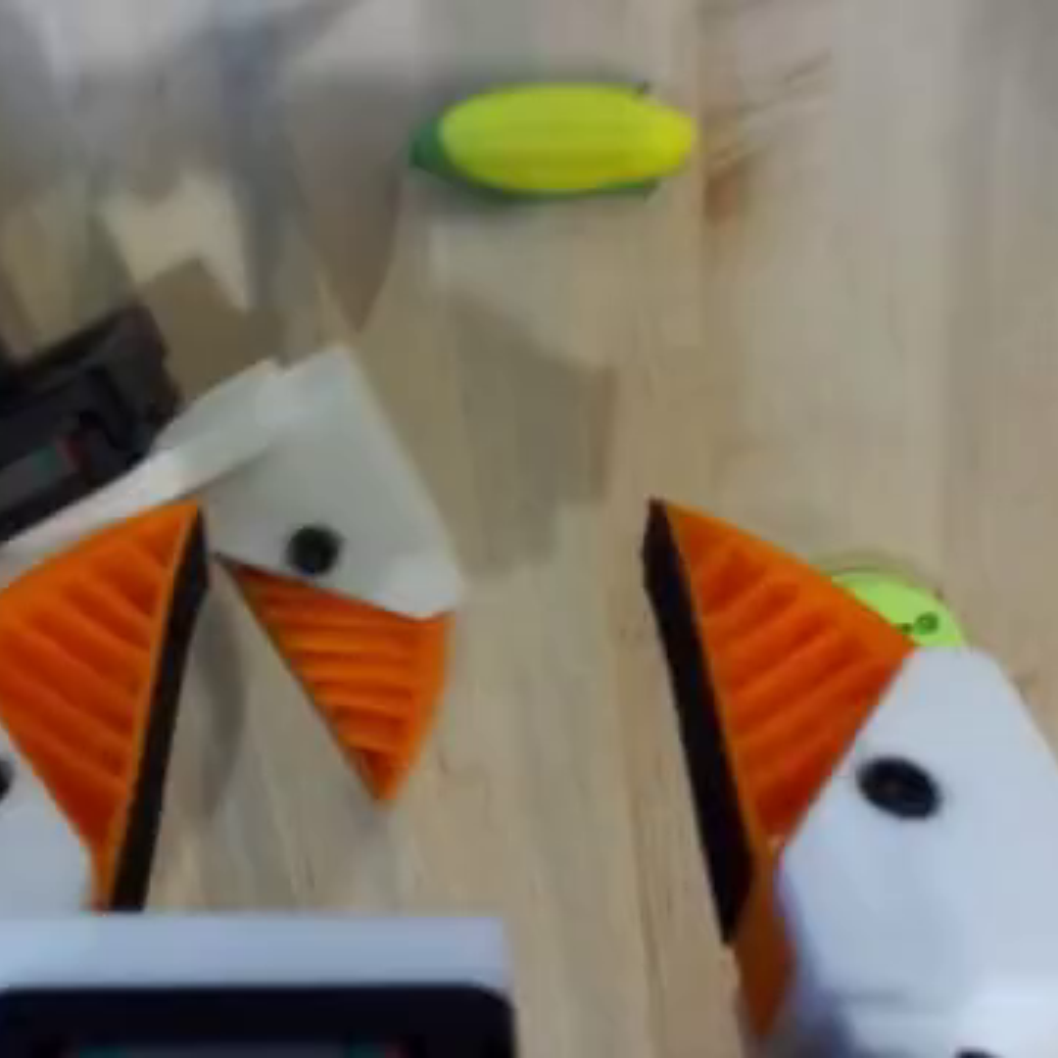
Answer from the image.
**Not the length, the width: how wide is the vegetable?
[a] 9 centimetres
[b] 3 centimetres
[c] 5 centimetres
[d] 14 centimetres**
b

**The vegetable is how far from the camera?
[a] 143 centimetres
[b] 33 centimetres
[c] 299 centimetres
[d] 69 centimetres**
b

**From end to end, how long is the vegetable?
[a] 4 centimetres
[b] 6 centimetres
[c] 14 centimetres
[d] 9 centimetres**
d

